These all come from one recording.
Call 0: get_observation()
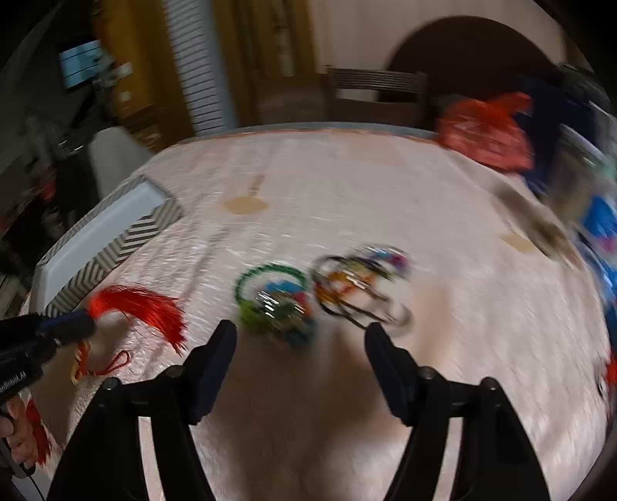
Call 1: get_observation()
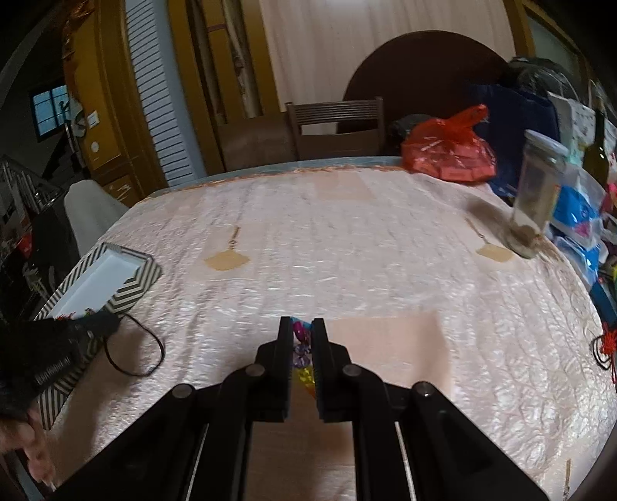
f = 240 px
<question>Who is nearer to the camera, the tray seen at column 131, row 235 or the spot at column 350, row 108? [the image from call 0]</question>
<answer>The tray seen at column 131, row 235.</answer>
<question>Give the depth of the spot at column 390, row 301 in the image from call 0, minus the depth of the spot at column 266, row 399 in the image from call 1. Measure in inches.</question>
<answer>4.8 in.</answer>
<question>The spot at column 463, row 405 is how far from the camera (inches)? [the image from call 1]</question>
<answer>About 5.1 in.</answer>
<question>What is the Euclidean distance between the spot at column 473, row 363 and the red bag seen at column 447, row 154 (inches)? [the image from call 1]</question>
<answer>About 16.8 in.</answer>
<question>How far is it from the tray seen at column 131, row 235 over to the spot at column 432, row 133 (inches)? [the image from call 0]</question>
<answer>About 27.0 in.</answer>
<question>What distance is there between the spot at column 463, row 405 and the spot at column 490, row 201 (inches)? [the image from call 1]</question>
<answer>About 15.2 in.</answer>
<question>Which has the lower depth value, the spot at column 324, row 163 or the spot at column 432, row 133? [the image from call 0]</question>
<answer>The spot at column 324, row 163.</answer>
